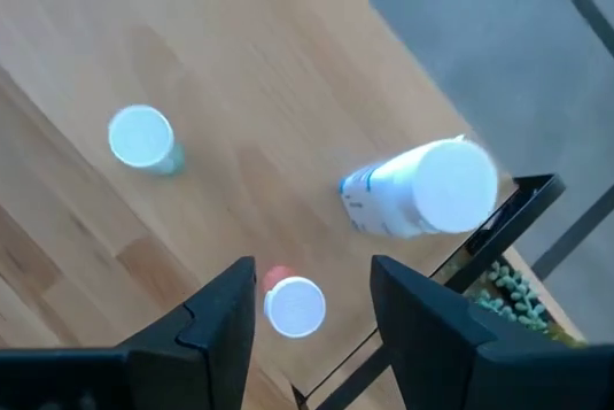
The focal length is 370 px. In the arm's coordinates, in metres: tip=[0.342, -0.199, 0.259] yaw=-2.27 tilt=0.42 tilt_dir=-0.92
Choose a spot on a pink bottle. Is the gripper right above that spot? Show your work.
Pink bottle: pixel (294, 307)
Where the gripper would land: (283, 248)
Error right in the picture: about -0.001 m
Error up in the picture: about -0.023 m
Picture right, in the arm's axes = (cos(yaw), sin(yaw)) = (cos(-2.27), sin(-2.27)) = (-0.644, -0.765)
Picture up, in the arm's axes = (-sin(yaw), cos(yaw)) = (0.765, -0.644)
Move = error right * picture right + error up * picture up = -0.001 * (-0.644, -0.765) + (-0.023) * (0.765, -0.644) = (-0.017, 0.016) m
Goal = tip + move = (0.342, -0.199) + (-0.017, 0.016) = (0.325, -0.183) m
Length of the move = sqrt((-0.017)^2 + 0.016^2) = 0.023 m
Lined up (within 0.02 m)? 0.023 >= 0.02, so no
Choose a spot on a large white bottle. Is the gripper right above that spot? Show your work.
Large white bottle: pixel (425, 190)
Where the gripper would land: (283, 248)
Error right in the picture: about 0.051 m
Error up in the picture: about 0.028 m
Picture right, in the arm's axes = (cos(yaw), sin(yaw)) = (cos(-2.27), sin(-2.27)) = (-0.644, -0.765)
Picture up, in the arm's axes = (-sin(yaw), cos(yaw)) = (0.765, -0.644)
Move = error right * picture right + error up * picture up = 0.051 * (-0.644, -0.765) + 0.028 * (0.765, -0.644) = (-0.011, -0.057) m
Goal = tip + move = (0.342, -0.199) + (-0.011, -0.057) = (0.331, -0.256) m
Length of the move = sqrt((-0.011)^2 + (-0.057)^2) = 0.058 m
Lined up (within 0.02 m)? 0.058 >= 0.02, so no
